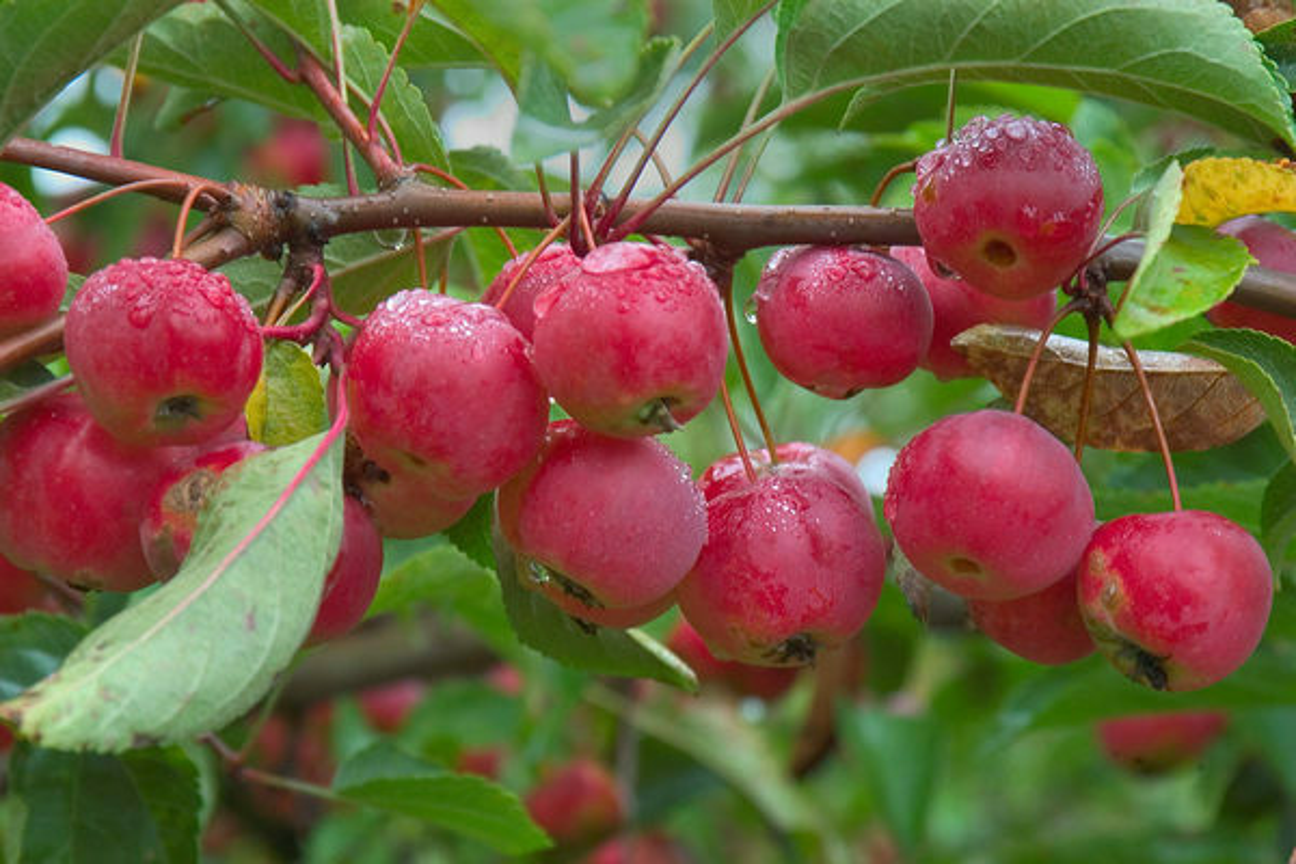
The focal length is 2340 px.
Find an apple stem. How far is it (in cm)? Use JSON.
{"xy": [737, 344], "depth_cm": 37.7}
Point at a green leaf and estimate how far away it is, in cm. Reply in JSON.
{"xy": [439, 798], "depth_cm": 45.4}
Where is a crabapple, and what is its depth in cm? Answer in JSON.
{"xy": [988, 506], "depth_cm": 33.7}
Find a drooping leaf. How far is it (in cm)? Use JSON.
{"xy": [1115, 389], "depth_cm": 38.0}
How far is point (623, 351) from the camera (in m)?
0.323
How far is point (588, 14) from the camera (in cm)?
29.2
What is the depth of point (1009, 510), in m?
0.337
